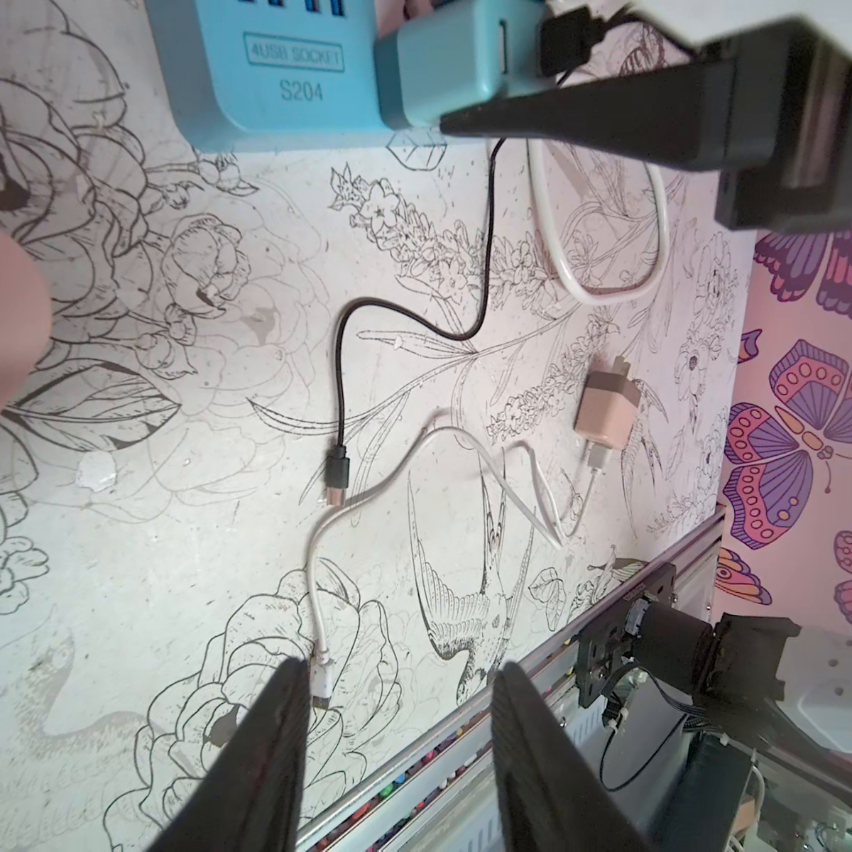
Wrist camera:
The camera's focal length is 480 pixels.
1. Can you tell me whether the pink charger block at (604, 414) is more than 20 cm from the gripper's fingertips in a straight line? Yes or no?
yes
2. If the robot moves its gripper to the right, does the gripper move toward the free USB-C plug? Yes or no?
no
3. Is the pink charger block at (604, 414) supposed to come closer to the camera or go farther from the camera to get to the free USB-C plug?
closer
